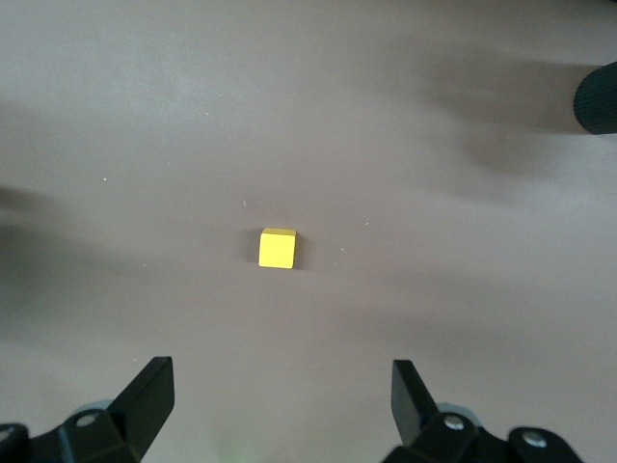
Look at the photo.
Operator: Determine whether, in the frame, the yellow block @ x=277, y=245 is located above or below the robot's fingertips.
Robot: above
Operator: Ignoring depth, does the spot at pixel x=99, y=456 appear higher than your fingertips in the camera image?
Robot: nope
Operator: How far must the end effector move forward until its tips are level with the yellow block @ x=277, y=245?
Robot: about 38.1 cm
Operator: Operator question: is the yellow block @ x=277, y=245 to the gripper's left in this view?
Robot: yep
